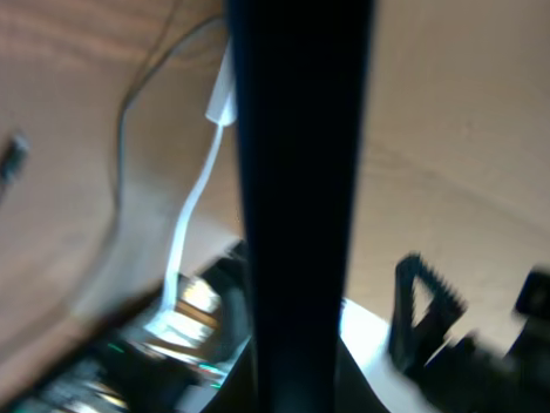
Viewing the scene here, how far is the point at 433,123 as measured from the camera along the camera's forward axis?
0.812m

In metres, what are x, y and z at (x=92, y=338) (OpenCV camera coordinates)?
(-0.258, 0.187, 0.553)

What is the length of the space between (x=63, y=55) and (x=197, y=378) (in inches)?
16.96

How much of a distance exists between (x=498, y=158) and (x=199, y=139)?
61.4cm

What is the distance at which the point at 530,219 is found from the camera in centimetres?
76.6

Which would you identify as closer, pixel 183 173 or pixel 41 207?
pixel 41 207

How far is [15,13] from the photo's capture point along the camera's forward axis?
0.817 ft

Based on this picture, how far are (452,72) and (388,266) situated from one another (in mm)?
469

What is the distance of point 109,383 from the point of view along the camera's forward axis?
52.8 centimetres

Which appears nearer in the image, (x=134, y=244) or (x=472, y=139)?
(x=134, y=244)

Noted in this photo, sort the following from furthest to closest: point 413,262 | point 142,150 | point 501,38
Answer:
point 501,38 > point 142,150 > point 413,262

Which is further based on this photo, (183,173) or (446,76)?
(446,76)

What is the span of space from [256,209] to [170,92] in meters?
0.424

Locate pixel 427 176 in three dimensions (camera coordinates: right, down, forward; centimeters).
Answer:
(34.5, -6.8, 84.3)

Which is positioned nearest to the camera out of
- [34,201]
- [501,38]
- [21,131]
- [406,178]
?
[21,131]

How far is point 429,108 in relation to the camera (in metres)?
0.809

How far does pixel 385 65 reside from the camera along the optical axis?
829mm

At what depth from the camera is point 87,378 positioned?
52.7 cm

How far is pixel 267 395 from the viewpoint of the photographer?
0.060 m

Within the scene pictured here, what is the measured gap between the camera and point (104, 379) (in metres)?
0.532

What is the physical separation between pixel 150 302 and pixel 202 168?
0.827 feet

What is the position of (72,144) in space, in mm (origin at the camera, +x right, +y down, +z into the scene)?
(-178, -54, 345)

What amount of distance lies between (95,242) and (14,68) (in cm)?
23.0
